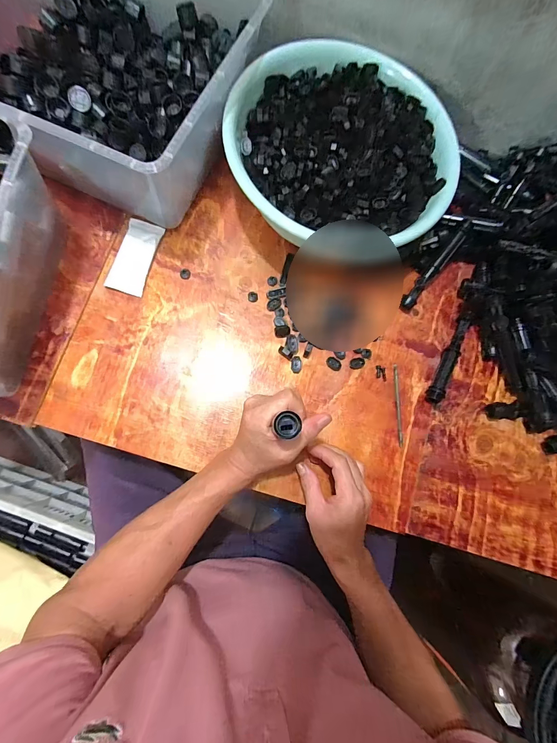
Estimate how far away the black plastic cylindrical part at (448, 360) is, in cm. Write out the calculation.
Opposite edges: (468, 317), (431, 404)
True span: about 13.5 cm
Span in pixels = sqrt((468 - 431)^2 + (404 - 317)^2) = 95 px
Focal length: about 330 px
Depth = focal length * true span / span in pixels = 330 * 13.5 / 95 = 46.9 cm
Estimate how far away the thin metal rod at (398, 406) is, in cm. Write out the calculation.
Opposite edges: (395, 365), (400, 447)
True span: about 11.5 cm
Span in pixels = sqrt((400 - 395)^2 + (447 - 365)^2) = 82 px
Depth = focal length * true span / span in pixels = 330 * 11.5 / 82 = 46.3 cm
